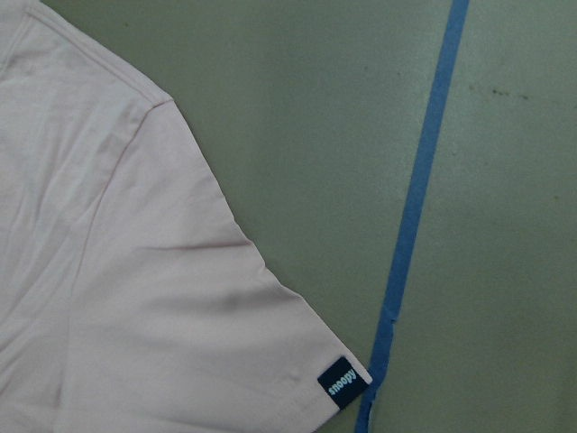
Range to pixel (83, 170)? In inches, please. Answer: 10.6
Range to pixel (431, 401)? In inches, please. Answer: 8.8
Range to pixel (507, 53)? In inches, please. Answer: 10.2
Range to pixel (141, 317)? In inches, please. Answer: 9.8
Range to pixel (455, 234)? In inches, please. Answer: 9.5
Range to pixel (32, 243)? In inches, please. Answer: 10.4
